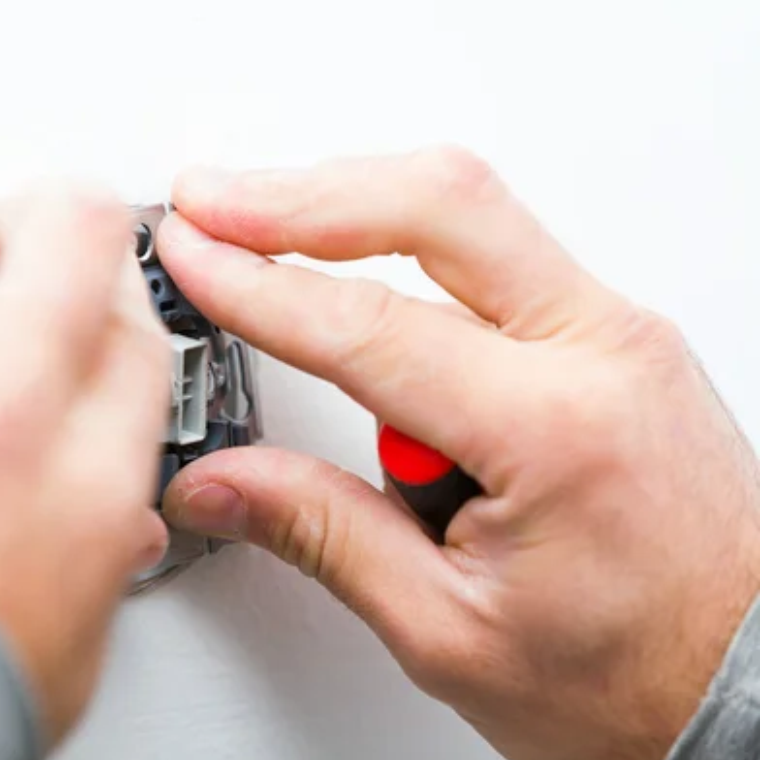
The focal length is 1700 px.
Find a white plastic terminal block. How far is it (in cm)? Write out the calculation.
Pixel: (189, 390)
Opposite edges: (187, 443), (189, 338)
Size in the image = √((189 - 187)² + (443 - 338)²) = 105 px
Actual size ≈ 2.4 cm
Depth = focal length · actual size / size in the image = 1700 · 2.4 / 105 = 38.9 cm
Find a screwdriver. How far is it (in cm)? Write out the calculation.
Pixel: (425, 479)
Opposite edges: (380, 429), (456, 512)
Size in the image = √((456 - 380)² + (512 - 429)²) = 113 px
Actual size ≈ 2.5 cm
Depth = focal length · actual size / size in the image = 1700 · 2.5 / 113 = 37.6 cm
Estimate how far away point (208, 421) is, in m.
0.405
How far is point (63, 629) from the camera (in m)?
0.297
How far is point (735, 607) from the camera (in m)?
0.374
